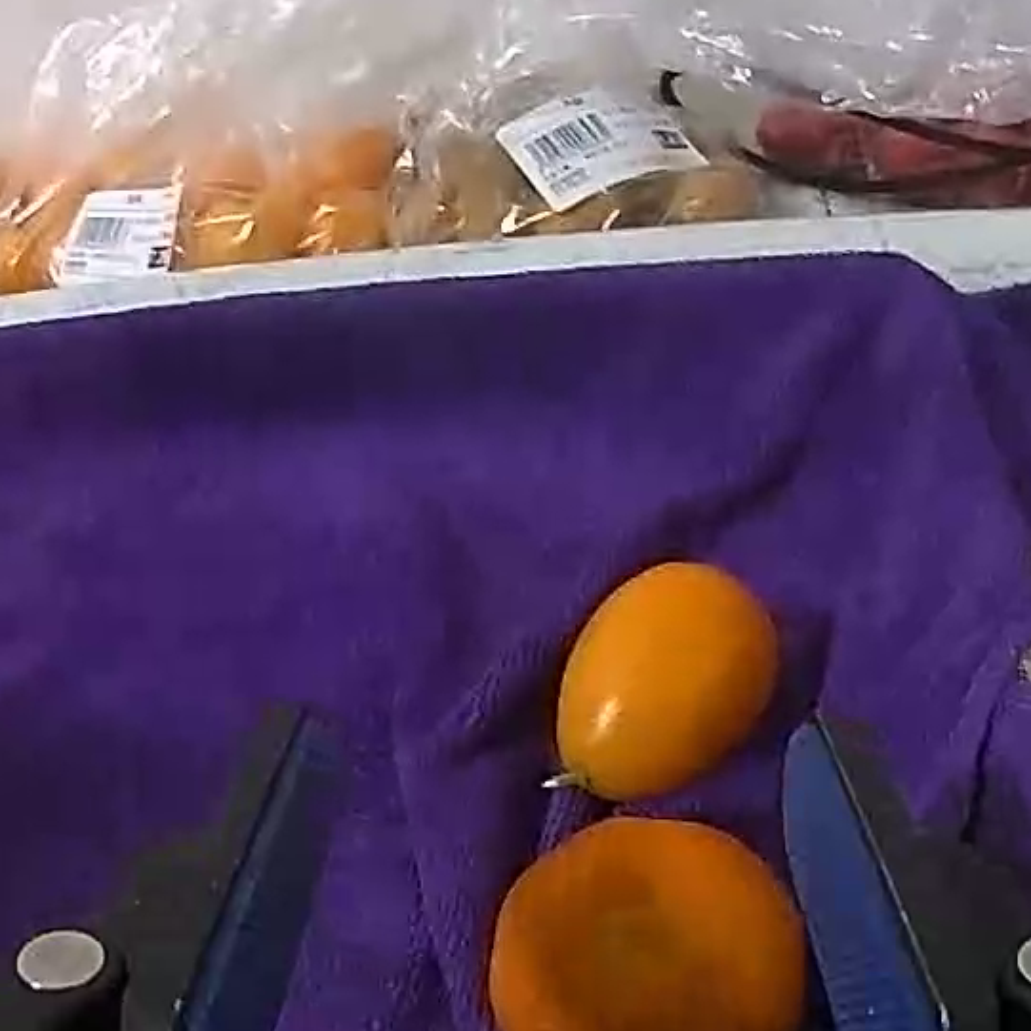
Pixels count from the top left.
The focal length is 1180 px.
Does the left side of the frame lie nearer to the towel at [246, 517] than the right side does?
yes

If you pan a magnifier upward starting at the photo's bottom edge, which of the mandarin at [650, 969] or the oval orange fruit at [666, 679] does it pass over first?
the mandarin

